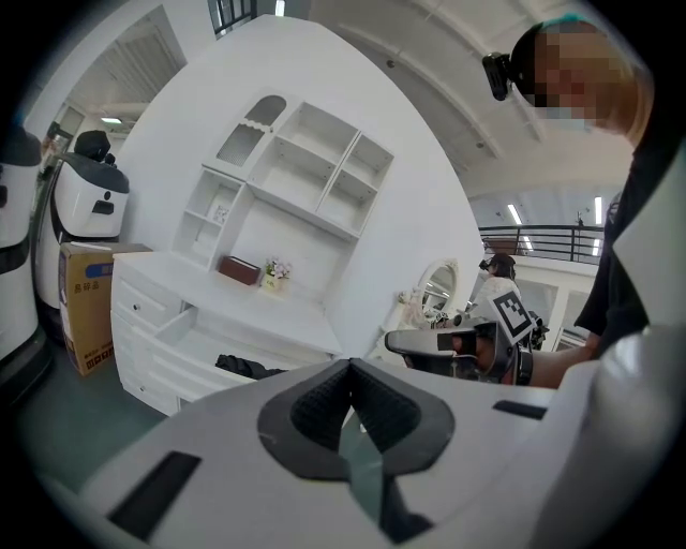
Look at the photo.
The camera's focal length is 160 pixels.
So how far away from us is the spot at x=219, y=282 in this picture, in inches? 26.0
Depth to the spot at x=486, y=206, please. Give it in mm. 4015
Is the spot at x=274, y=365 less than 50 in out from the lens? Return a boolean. true
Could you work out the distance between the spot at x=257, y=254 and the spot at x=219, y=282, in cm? 36.6
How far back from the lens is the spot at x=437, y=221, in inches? 54.8
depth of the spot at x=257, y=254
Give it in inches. 38.7
